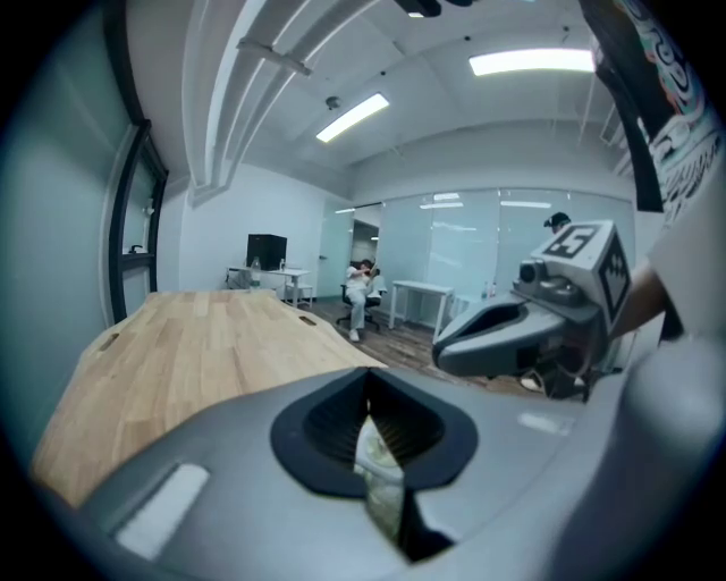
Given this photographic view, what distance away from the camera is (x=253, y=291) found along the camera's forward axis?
985 mm

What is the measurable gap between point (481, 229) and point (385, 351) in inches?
94.61

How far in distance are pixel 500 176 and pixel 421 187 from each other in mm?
1474

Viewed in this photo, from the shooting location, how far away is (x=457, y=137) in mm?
2403

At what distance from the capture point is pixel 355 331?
2.321m

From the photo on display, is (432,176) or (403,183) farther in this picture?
(403,183)

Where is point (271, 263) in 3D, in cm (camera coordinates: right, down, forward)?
(-133.0, -28.9, 222.5)

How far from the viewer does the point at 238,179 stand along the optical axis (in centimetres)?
230.1

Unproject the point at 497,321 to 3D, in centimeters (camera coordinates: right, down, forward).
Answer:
(12.8, 3.7, 14.0)

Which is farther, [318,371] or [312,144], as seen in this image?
[312,144]

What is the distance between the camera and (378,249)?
3794 millimetres

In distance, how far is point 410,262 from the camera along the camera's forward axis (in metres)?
3.252

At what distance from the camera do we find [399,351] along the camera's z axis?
2.028 metres

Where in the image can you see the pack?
(380, 482)

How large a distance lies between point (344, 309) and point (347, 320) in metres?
0.644

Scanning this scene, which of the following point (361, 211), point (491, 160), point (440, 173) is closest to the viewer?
point (491, 160)

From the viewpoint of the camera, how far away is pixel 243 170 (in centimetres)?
231.6

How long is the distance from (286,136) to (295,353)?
13.533ft
